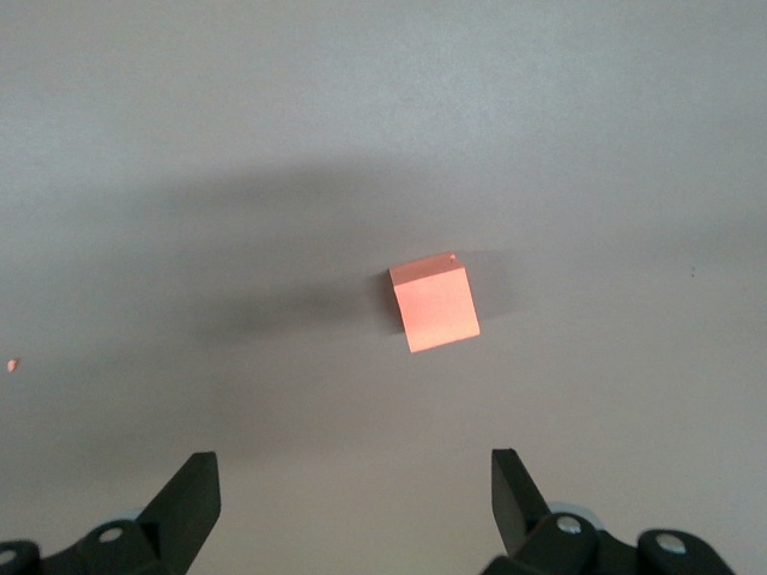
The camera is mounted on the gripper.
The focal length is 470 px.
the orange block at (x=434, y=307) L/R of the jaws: right
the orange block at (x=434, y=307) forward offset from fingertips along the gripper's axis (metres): 0.21
